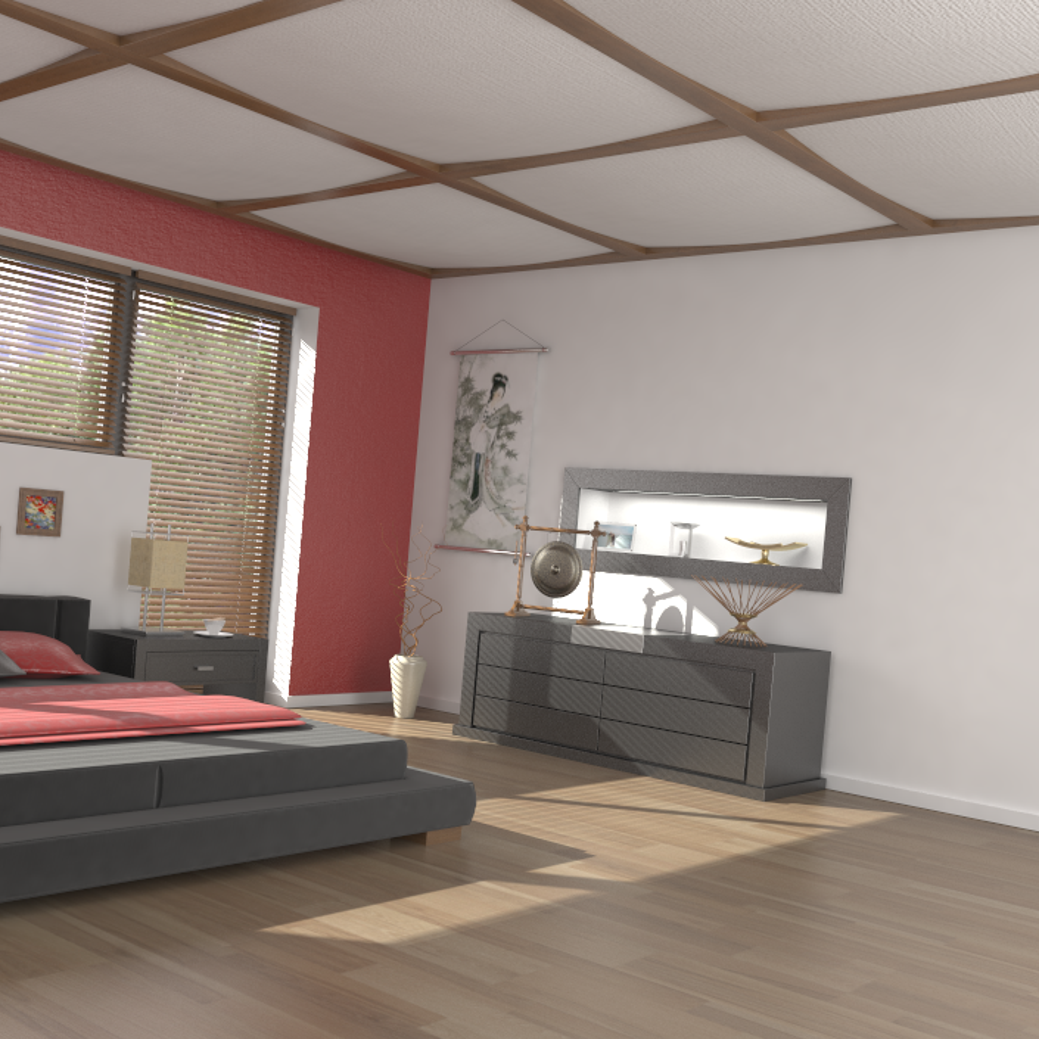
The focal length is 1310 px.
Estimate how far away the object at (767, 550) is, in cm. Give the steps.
Edges: (727, 539), (807, 545)
Physical span ≈ 37.7 cm
Apparent span = √((807 − 727)² + (545 − 539)²) = 80 px
Distance = focal length × physical span / apparent span = 1310 × 37.7 / 80 = 617.3 cm
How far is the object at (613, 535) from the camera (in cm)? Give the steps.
Edges: (597, 540), (633, 540)
Physical span ≈ 18.4 cm
Apparent span = 633 − 597 = 36 px
Distance = focal length × physical span / apparent span = 1310 × 18.4 / 36 = 669.6 cm
